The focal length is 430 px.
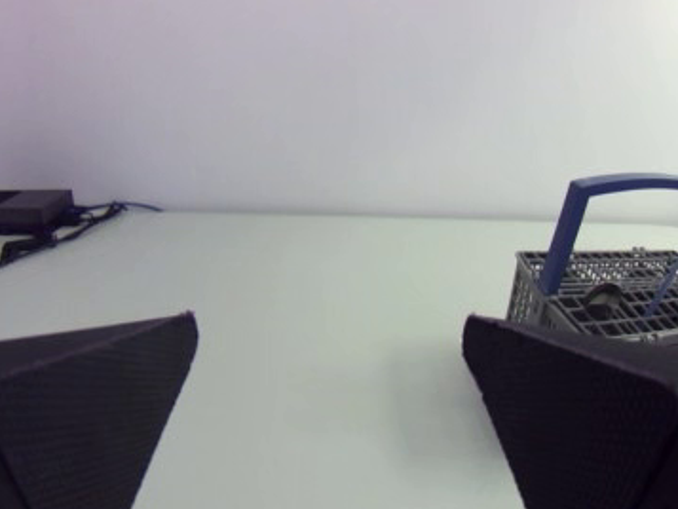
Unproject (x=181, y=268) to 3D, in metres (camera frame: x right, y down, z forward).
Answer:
(-0.223, 0.023, 0.583)

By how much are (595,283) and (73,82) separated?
2.935 feet

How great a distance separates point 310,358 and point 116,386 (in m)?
0.364

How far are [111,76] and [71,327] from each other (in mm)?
500

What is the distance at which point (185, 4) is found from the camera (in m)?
0.627

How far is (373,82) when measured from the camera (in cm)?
69.7

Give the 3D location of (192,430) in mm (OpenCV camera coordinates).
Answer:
(-121, 149, 326)

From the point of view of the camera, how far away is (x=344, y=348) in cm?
44.0

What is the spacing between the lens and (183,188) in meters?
0.780

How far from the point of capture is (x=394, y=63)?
0.682m

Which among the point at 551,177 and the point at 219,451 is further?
the point at 551,177

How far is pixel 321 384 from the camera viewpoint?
389mm

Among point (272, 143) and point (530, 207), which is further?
point (530, 207)

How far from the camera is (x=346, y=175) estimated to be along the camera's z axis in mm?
770

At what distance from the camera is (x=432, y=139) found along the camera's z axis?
74.0cm

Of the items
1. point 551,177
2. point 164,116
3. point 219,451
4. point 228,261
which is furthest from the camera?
point 551,177

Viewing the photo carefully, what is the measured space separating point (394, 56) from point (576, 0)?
1.256 ft
